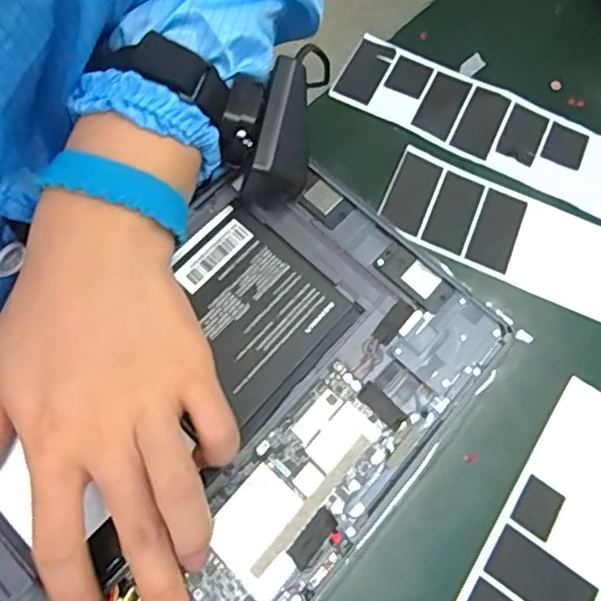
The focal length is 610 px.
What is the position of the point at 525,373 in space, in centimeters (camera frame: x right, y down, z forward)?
(11.9, 3.7, 32.2)

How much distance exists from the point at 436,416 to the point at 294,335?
77 mm

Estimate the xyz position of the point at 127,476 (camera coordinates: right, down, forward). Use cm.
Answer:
(-6.6, 6.7, 24.8)

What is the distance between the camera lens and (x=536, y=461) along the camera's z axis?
313mm

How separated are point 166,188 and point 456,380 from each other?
0.531ft

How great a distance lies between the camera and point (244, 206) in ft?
1.05

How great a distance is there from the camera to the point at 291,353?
0.30 metres

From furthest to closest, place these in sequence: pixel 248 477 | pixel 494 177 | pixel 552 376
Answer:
pixel 494 177 → pixel 552 376 → pixel 248 477

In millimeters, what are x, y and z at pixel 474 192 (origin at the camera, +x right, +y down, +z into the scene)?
(105, -65, 358)

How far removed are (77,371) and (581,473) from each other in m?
0.24

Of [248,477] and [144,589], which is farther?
[248,477]

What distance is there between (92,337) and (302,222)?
0.12 metres

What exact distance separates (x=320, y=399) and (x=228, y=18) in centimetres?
18.8

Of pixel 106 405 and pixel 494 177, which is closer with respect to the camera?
pixel 106 405

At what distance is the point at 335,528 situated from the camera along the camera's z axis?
0.28 m

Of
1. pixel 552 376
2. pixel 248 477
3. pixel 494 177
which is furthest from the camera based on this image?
pixel 494 177

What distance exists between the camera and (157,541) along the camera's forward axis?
251 mm

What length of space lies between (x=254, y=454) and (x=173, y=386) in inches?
2.14

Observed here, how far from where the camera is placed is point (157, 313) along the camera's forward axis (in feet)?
0.85

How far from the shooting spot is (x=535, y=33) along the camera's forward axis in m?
0.40

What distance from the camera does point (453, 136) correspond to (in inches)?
14.41

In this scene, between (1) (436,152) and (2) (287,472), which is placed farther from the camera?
(1) (436,152)

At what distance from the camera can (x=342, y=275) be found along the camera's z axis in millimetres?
312
